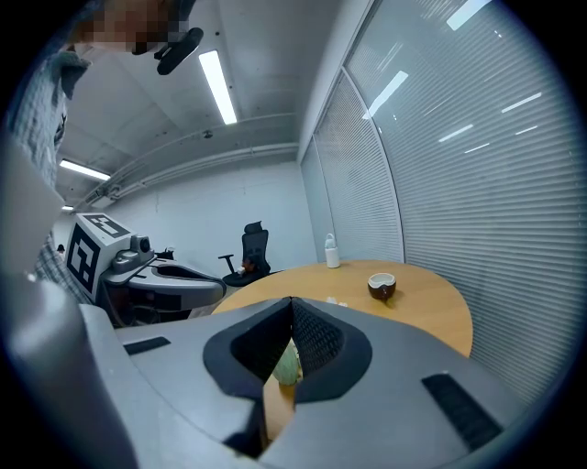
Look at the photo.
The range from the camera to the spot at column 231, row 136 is 2577 mm.
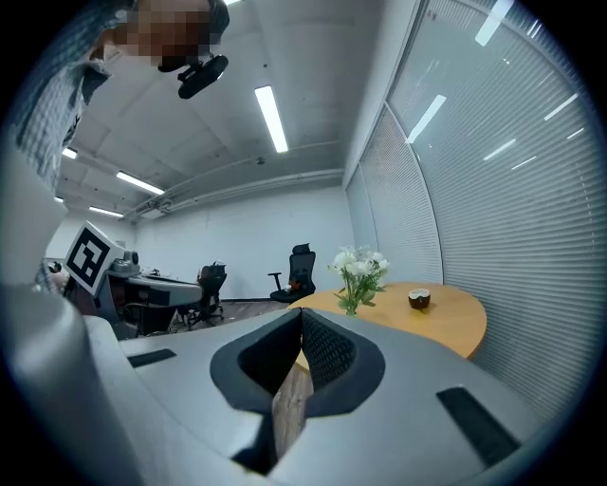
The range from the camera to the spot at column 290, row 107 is 2024 mm.
